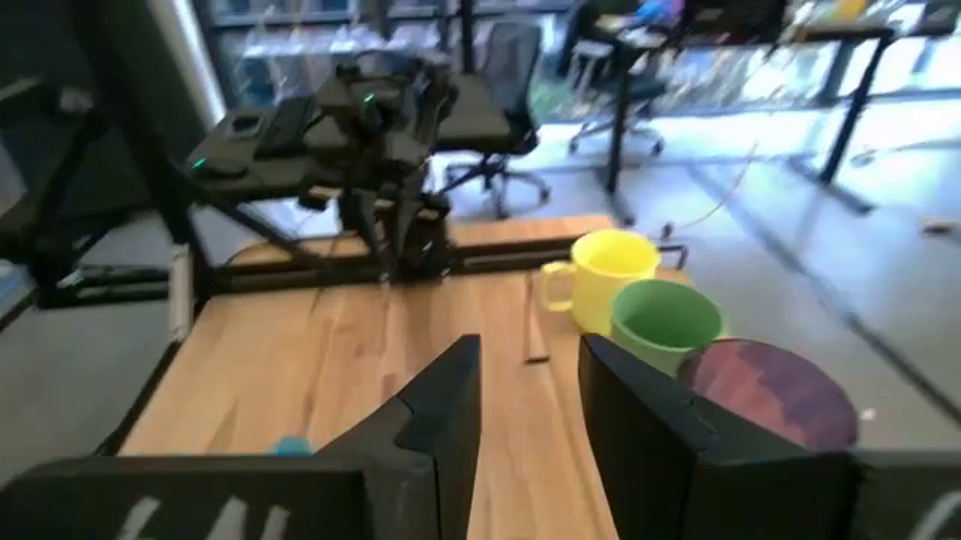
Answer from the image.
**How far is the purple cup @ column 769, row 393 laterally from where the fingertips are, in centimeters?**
right: 15.6 centimeters

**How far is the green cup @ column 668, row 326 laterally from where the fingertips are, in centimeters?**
right: 14.3 centimeters

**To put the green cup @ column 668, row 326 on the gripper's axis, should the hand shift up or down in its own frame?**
down

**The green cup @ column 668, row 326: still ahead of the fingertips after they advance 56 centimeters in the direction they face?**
no

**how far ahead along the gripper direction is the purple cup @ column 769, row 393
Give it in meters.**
0.149 meters

